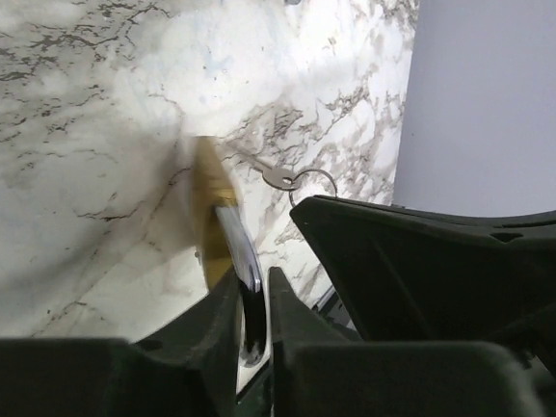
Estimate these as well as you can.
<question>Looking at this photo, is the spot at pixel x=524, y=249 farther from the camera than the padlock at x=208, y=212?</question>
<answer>No</answer>
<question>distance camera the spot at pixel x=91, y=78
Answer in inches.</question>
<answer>5.6</answer>
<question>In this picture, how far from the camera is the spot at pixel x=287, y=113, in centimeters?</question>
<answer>26.8</answer>
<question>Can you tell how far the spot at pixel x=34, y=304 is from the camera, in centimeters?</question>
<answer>14.1</answer>
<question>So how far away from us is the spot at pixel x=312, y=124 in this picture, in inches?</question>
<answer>12.0</answer>
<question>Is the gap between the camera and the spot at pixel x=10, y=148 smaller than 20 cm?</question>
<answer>Yes</answer>
